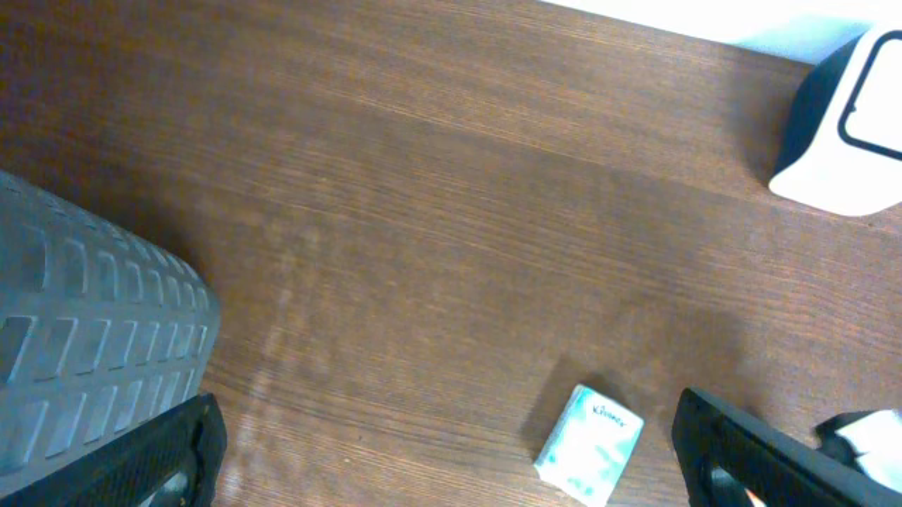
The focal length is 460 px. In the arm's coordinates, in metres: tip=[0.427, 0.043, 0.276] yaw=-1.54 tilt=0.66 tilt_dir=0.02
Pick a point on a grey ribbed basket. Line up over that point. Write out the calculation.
Grey ribbed basket: pixel (110, 307)
Spot straight below the gripper: (447, 366)
Error right in the image ~ -0.167 m
Error up in the image ~ 0.031 m
Image right, in the arm's axes = (cos(yaw), sin(yaw)) = (cos(-1.54), sin(-1.54)) = (0.031, -1.000)
Image up, in the arm's axes = (-sin(yaw), cos(yaw)) = (1.000, 0.031)
Move = error right * image right + error up * image up = -0.167 * (0.031, -1.000) + 0.031 * (1.000, 0.031) = (0.026, 0.168) m
New position = tip + move = (0.427, 0.043) + (0.026, 0.168) = (0.453, 0.211) m
Length of the move = sqrt(0.026**2 + 0.168**2) = 0.170 m
Lined up before moving (within 0.02 m)? 0.170 >= 0.02, so no
